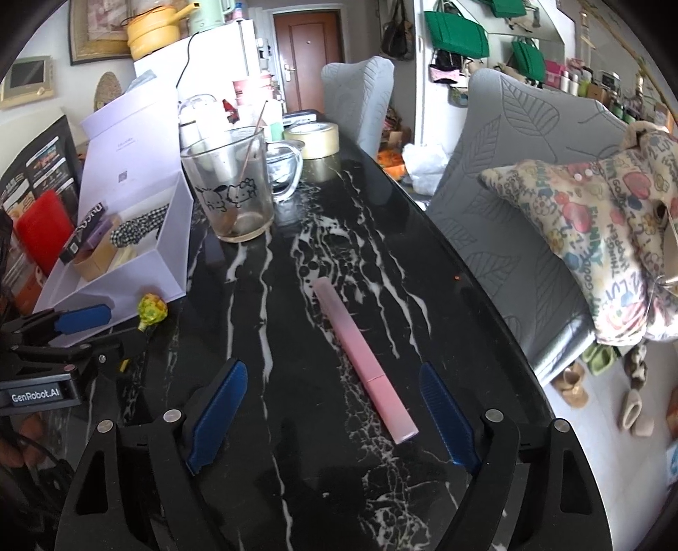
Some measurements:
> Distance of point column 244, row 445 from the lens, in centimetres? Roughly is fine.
It's about 13 centimetres away.
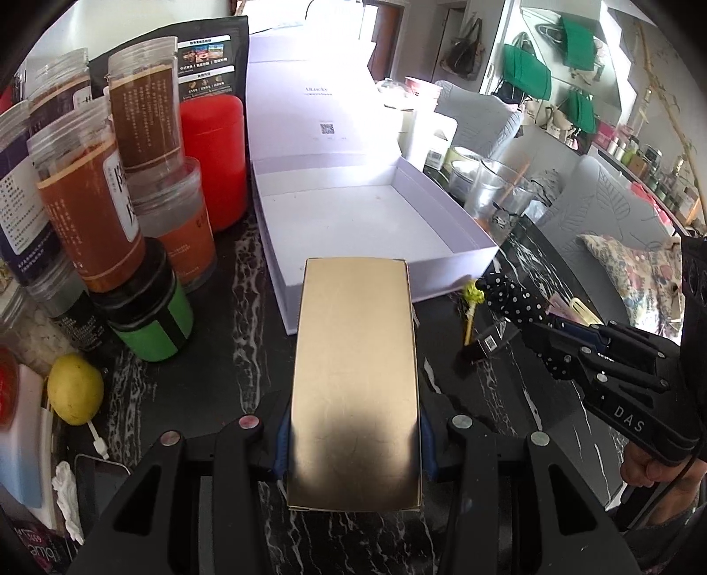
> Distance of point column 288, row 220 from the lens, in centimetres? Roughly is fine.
It's about 31 centimetres away.
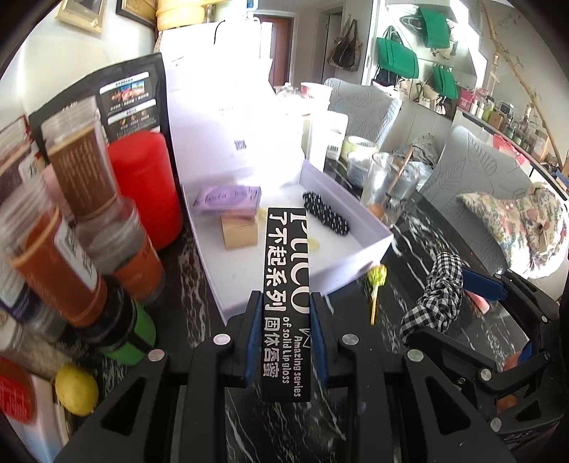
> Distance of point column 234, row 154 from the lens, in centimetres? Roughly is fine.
It's about 34 centimetres away.
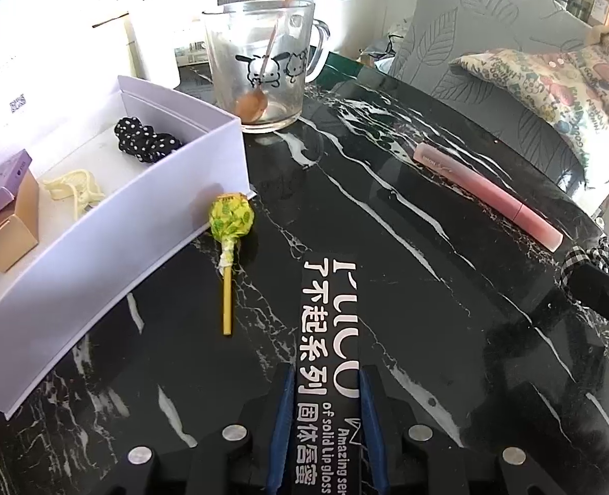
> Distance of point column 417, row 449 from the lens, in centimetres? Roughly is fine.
It's about 6 centimetres away.
